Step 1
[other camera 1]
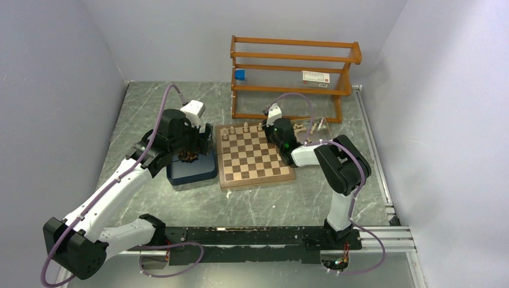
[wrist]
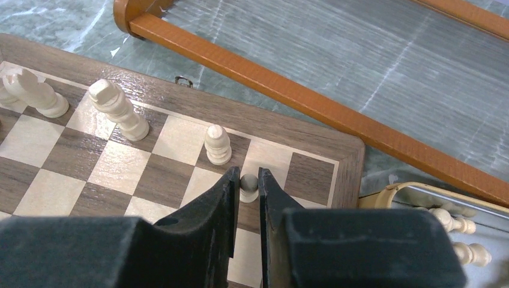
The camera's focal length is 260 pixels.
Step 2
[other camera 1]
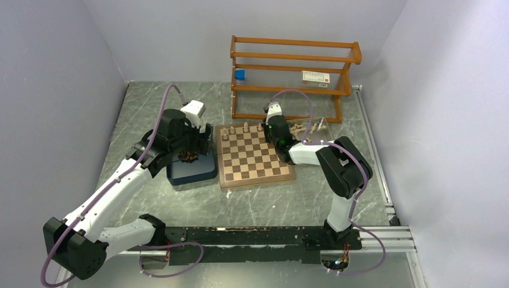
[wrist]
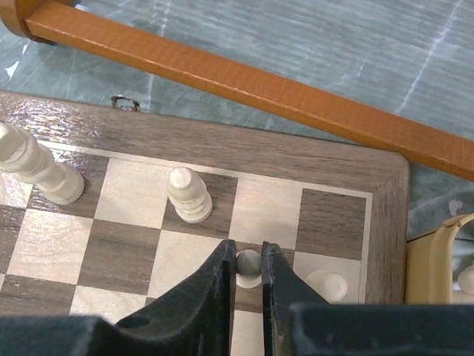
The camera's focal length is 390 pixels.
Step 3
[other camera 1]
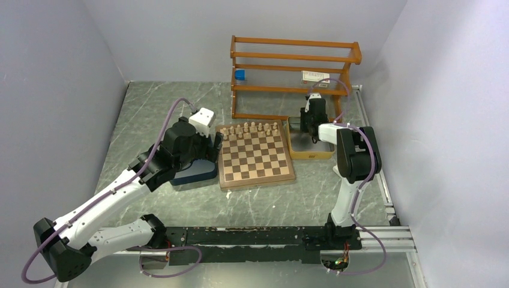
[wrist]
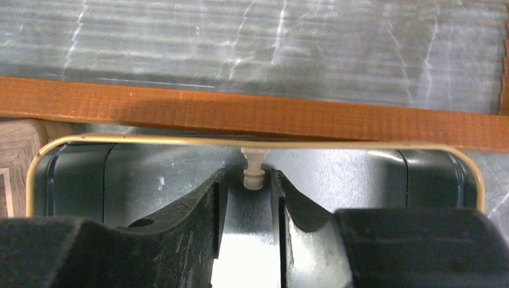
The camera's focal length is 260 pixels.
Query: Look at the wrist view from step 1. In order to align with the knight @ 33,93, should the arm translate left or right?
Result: Left
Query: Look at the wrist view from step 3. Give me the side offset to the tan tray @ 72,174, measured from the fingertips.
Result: 8.2 centimeters left
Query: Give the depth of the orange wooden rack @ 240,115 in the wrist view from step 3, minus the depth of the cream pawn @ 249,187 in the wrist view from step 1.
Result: -2.4 centimeters
